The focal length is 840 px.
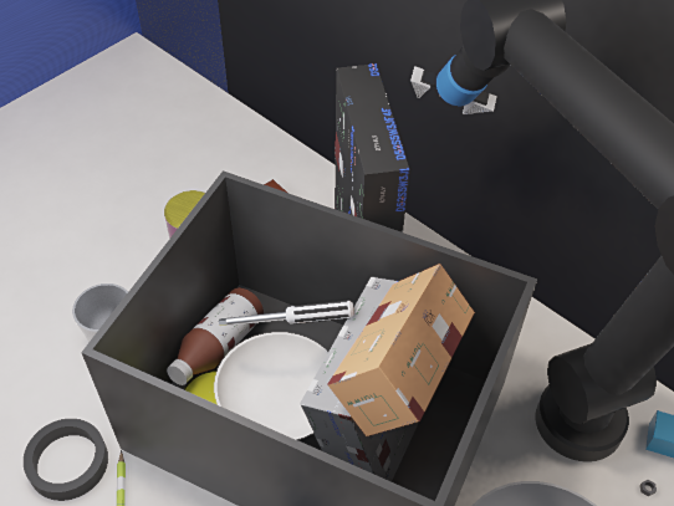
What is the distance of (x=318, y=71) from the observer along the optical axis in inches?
64.41

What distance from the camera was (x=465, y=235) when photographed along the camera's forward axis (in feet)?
5.255

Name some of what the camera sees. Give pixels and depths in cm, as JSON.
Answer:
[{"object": "screwdriver", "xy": [300, 313], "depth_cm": 97.2}, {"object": "pencil", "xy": [121, 492], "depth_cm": 99.3}]

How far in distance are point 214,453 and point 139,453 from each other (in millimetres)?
157

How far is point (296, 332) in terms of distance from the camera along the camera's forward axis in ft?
3.789

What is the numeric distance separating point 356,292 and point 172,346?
0.807ft

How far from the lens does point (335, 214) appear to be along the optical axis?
100.2 centimetres

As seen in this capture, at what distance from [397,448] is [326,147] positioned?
0.896 metres

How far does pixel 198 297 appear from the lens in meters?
1.087

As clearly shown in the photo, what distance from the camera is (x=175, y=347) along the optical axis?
1074 millimetres

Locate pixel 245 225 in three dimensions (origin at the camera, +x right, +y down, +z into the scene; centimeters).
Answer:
(-11.9, -3.6, 109.6)

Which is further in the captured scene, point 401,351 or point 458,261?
point 458,261

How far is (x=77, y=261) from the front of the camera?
123.5 cm

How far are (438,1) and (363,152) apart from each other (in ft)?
1.506

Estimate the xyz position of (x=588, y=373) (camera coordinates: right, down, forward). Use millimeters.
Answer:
(278, 134, 948)

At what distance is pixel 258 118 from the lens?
1.442m
